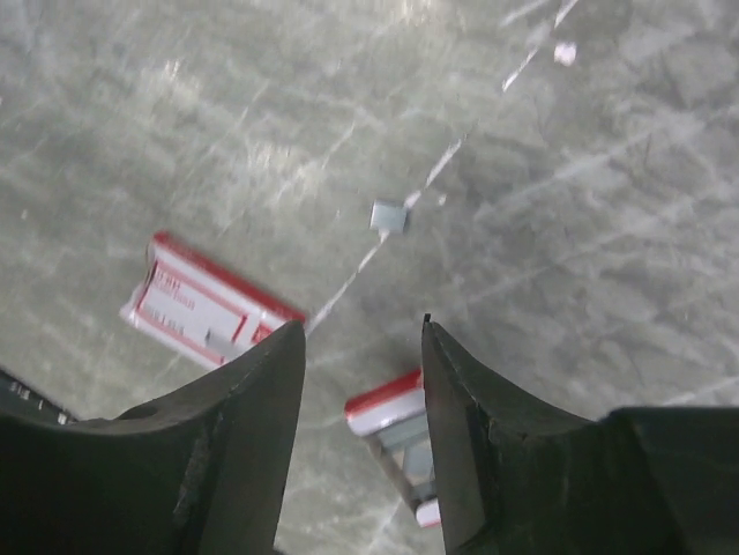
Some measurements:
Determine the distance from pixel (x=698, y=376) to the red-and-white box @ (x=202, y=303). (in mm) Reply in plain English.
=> Looks like 197 millimetres.
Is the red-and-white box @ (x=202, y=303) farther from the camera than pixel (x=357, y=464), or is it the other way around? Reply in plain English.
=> Pixel (x=357, y=464), by depth.
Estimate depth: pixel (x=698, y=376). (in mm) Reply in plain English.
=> Estimated at 176 millimetres.
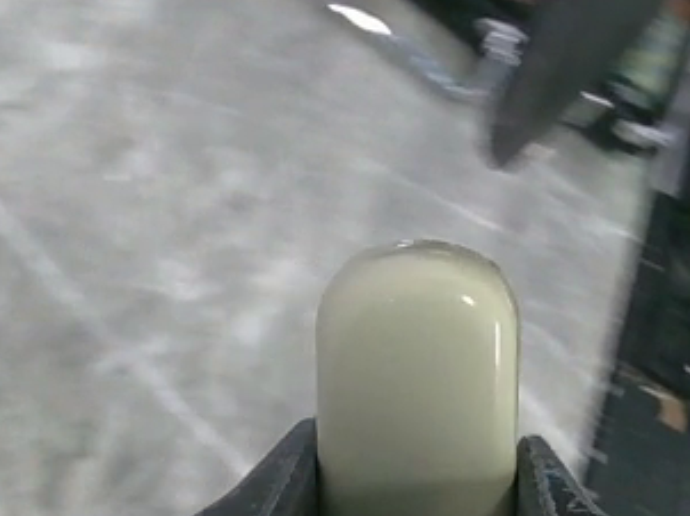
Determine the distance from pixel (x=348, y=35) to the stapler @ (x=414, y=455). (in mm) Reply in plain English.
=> Looks like 378 millimetres.
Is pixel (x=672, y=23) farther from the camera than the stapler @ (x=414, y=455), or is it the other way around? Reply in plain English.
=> Pixel (x=672, y=23), by depth.
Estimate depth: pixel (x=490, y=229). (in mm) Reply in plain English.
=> Estimated at 461 millimetres.
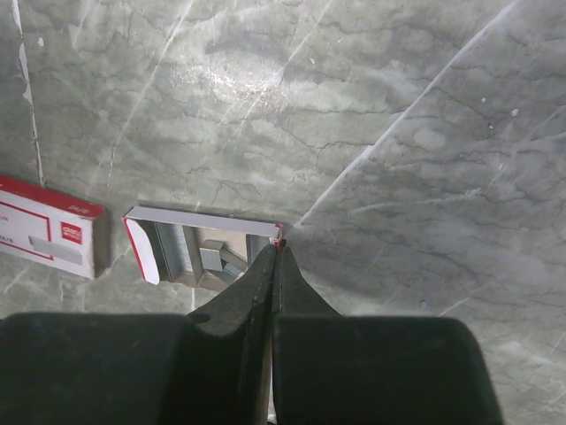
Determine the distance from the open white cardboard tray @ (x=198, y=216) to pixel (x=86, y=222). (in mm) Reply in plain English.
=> Looks like 52 millimetres.
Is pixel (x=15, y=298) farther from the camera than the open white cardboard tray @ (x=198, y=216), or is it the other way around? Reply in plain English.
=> Pixel (x=15, y=298), by depth.
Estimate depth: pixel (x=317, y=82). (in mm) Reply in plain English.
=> Estimated at 115 millimetres.
